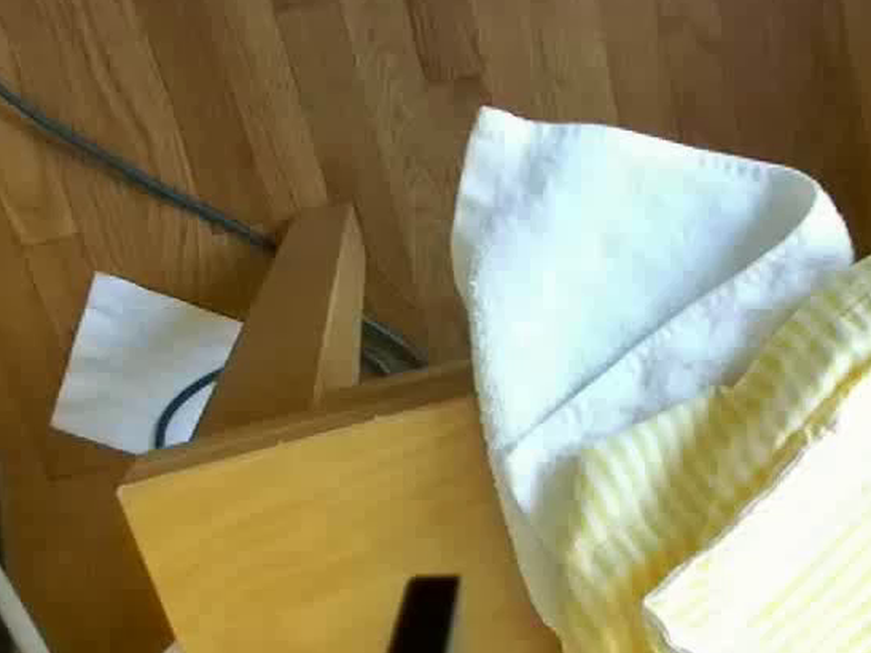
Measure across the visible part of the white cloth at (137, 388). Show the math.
True span ≈ 15.9 cm
Opposite edges: (118, 448), (168, 297)
Span in the image = √((168 - 118)² + (448 - 297)²) = 159 px
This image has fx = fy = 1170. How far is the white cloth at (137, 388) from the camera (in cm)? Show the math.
Depth = focal length · true span / span in the image = 1170 · 15.9 / 159 = 117.0 cm
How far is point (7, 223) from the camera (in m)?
1.059
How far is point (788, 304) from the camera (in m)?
0.411
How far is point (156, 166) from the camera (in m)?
1.063
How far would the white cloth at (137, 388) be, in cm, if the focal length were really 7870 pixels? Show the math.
Depth = focal length · true span / span in the image = 7870 · 15.9 / 159 = 787.0 cm
